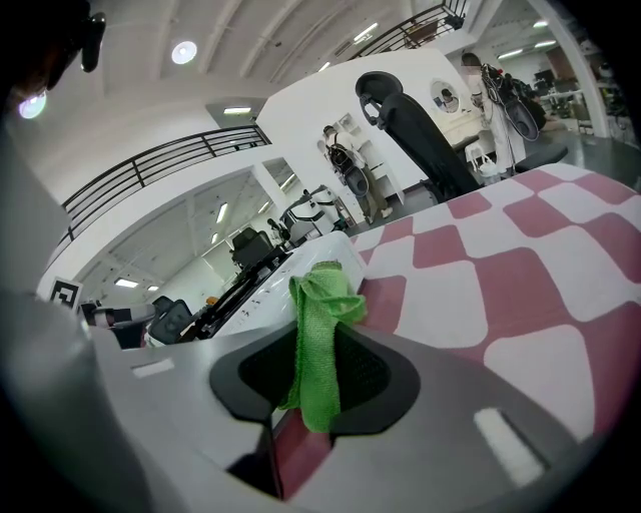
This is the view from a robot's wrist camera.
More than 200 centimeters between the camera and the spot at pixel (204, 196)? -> yes
